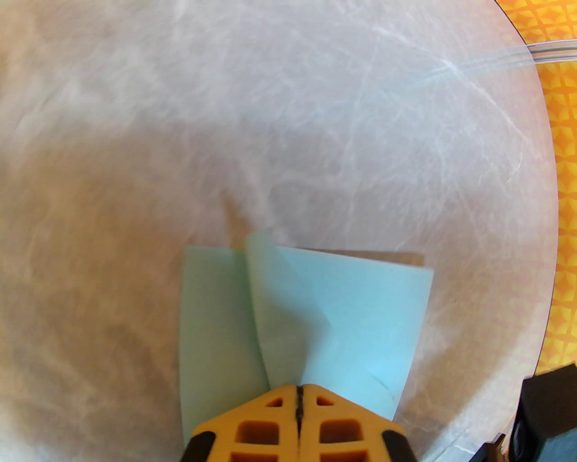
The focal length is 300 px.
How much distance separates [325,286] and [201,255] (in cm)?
4.2

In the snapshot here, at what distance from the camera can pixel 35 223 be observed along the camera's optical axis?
52mm

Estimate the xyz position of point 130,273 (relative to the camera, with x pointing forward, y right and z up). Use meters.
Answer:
(0.066, -0.039, -0.008)

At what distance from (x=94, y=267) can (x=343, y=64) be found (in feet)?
0.34

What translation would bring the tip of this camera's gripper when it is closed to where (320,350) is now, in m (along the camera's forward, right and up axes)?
(0.008, 0.016, 0.008)

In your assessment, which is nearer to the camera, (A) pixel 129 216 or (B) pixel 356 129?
(A) pixel 129 216

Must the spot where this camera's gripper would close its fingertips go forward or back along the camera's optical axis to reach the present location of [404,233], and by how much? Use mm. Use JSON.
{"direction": "forward", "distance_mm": 23}

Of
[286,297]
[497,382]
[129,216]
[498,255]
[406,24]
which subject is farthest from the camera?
[497,382]

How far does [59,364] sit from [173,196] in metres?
0.06

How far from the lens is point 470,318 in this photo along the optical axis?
0.523 ft

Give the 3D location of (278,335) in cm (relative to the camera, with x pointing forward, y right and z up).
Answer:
(9.0, -0.3, -2.9)

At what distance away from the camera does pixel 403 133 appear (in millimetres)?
112

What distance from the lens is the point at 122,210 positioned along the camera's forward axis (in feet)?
0.21

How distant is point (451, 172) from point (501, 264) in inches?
4.12

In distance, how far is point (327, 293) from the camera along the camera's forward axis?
3.87 inches

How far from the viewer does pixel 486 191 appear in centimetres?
15.9

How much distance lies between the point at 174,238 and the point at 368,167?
0.07 metres

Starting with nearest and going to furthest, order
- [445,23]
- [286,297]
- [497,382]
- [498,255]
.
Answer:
[286,297]
[445,23]
[498,255]
[497,382]

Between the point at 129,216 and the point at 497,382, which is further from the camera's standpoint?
the point at 497,382

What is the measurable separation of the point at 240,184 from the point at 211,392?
2.37 inches

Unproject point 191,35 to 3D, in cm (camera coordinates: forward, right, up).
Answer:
(6.7, -2.8, 5.8)

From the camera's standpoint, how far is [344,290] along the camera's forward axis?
4.01 inches

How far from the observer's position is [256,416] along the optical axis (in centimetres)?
6.9

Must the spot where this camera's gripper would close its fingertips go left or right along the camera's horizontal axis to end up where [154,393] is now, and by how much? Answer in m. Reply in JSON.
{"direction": "left", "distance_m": 0.032}

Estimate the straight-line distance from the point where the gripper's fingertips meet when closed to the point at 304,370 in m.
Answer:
0.01

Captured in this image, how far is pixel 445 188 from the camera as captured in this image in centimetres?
13.0
